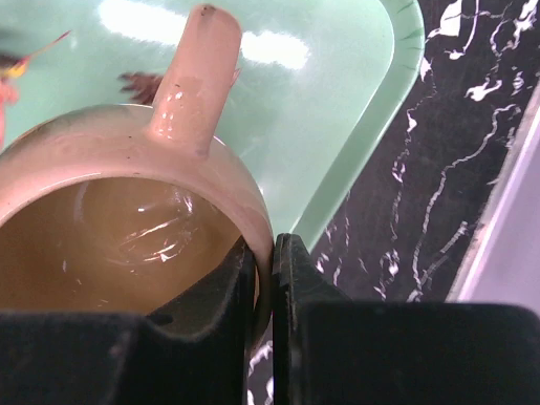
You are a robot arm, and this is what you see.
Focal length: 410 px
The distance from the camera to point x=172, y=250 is 17.6 centimetres.
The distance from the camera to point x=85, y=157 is 10.6 centimetres.
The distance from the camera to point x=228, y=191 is 11.7 centimetres.
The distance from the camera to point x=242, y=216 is 11.9 centimetres.
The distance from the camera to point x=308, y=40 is 22.5 centimetres.
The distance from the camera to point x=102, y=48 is 21.5 centimetres.
